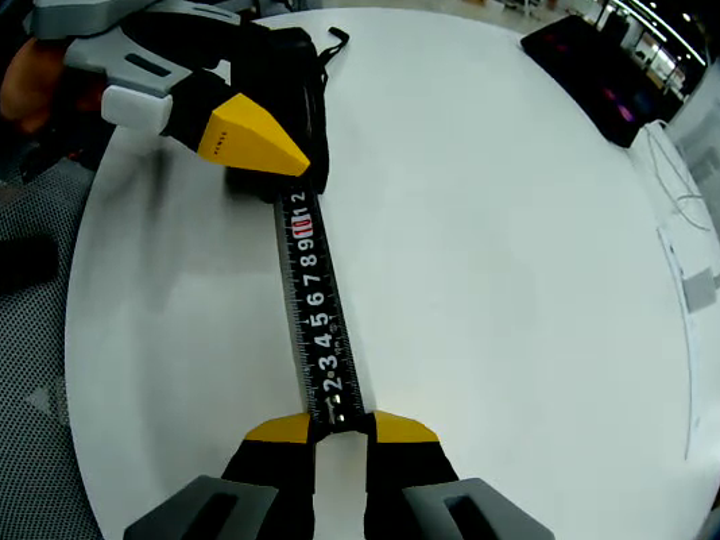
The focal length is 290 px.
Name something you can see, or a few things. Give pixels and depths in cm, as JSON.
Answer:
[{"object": "blade", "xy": [314, 319], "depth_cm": 11.8}, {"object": "black tape measure case", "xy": [274, 81], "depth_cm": 10.8}]

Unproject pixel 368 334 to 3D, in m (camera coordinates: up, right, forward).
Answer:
(-0.032, 0.005, 0.139)

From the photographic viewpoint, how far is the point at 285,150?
0.367 feet

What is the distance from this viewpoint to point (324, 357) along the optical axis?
114 millimetres

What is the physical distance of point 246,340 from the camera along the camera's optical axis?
134 mm

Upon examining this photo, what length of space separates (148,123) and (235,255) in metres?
0.087

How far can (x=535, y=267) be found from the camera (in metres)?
0.159

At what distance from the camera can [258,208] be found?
162mm

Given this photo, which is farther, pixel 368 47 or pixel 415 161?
pixel 368 47

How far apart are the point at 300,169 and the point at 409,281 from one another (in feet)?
0.260

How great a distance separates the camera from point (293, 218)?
13.6 cm

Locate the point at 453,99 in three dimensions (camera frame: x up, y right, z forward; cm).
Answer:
(15.1, 8.5, 21.2)

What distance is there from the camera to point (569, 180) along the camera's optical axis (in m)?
0.193

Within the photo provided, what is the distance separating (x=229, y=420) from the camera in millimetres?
119

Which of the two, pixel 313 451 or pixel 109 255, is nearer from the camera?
pixel 313 451

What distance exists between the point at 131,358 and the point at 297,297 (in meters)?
0.115

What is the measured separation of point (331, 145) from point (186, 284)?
0.423 feet

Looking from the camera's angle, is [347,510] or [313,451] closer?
[313,451]
